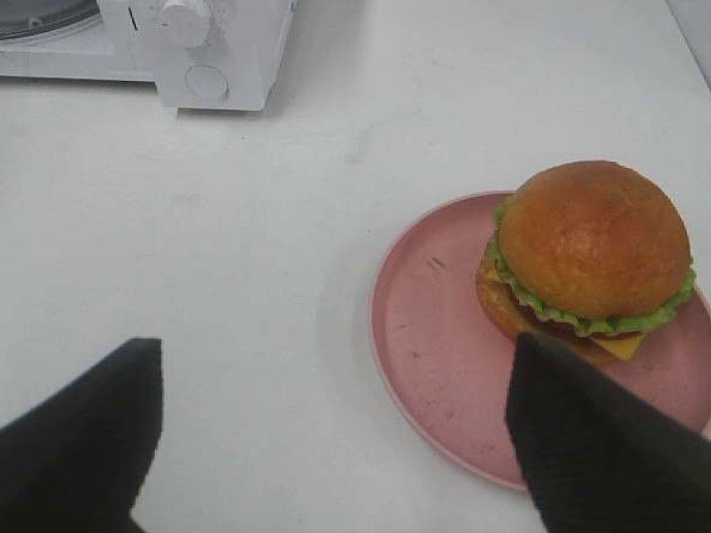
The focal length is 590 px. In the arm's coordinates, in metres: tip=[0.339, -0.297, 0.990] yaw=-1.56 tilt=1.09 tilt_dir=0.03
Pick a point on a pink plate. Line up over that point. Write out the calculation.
Pink plate: at (431, 319)
Spot straight below the gripper: below the picture
Error right in the picture ≈ 0.061 m
Error up in the picture ≈ 0.159 m
Picture right, in the arm's axes = (cos(yaw), sin(yaw)) = (cos(-1.56), sin(-1.56)) = (0.011, -1.000)
Picture up, in the arm's axes = (-sin(yaw), cos(yaw)) = (1.000, 0.011)
Move = error right × picture right + error up × picture up = 0.061 × (0.011, -1.000) + 0.159 × (1.000, 0.011) = (0.160, -0.059) m
Target = tip + move = (0.339, -0.297) + (0.160, -0.059) = (0.499, -0.356) m
Length of the move = √(0.160² + (-0.059)²) = 0.171 m
Lined up before the move (within 0.02 m)? 0.171 ≥ 0.02, so no
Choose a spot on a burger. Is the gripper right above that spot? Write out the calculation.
Burger: at (591, 240)
Spot straight below the gripper: below the picture
Error right in the picture ≈ 0.134 m
Error up in the picture ≈ 0.144 m
Picture right, in the arm's axes = (cos(yaw), sin(yaw)) = (cos(-1.56), sin(-1.56)) = (0.011, -1.000)
Picture up, in the arm's axes = (-sin(yaw), cos(yaw)) = (1.000, 0.011)
Move = error right × picture right + error up × picture up = 0.134 × (0.011, -1.000) + 0.144 × (1.000, 0.011) = (0.145, -0.132) m
Target = tip + move = (0.339, -0.297) + (0.145, -0.132) = (0.484, -0.429) m
Length of the move = √(0.145² + (-0.132)²) = 0.196 m
Lined up (within 0.02 m)? 0.196 ≥ 0.02, so no
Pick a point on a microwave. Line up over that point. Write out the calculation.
Microwave: at (211, 20)
Spot straight below the gripper: below the picture
Error right in the picture ≈ -0.091 m
Error up in the picture ≈ 0.356 m
Picture right, in the arm's axes = (cos(yaw), sin(yaw)) = (cos(-1.56), sin(-1.56)) = (0.011, -1.000)
Picture up, in the arm's axes = (-sin(yaw), cos(yaw)) = (1.000, 0.011)
Move = error right × picture right + error up × picture up = -0.091 × (0.011, -1.000) + 0.356 × (1.000, 0.011) = (0.355, 0.095) m
Target = tip + move = (0.339, -0.297) + (0.355, 0.095) = (0.694, -0.202) m
Length of the move = √(0.355² + 0.095²) = 0.367 m
Lined up before the move (within 0.02 m)? 0.367 ≥ 0.02, so no
